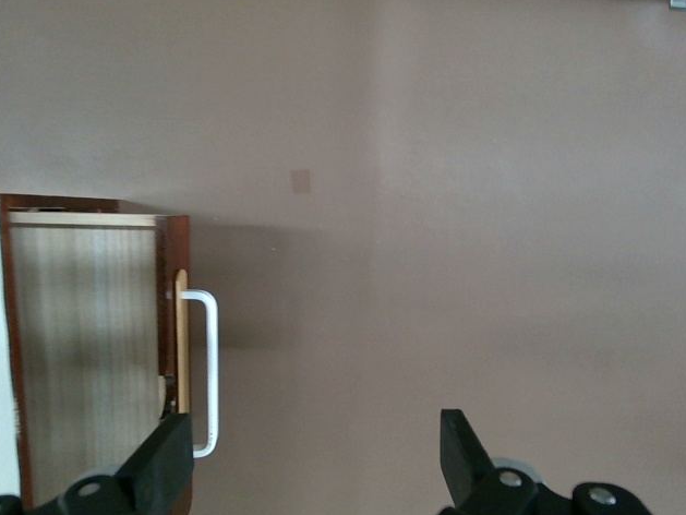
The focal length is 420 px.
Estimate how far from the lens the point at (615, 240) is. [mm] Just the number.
587
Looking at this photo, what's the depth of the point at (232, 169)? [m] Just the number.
0.536
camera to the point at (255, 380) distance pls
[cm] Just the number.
57.4
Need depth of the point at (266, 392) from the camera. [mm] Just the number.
577
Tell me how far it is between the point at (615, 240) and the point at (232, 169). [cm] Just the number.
53.1
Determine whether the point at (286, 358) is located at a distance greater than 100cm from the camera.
No
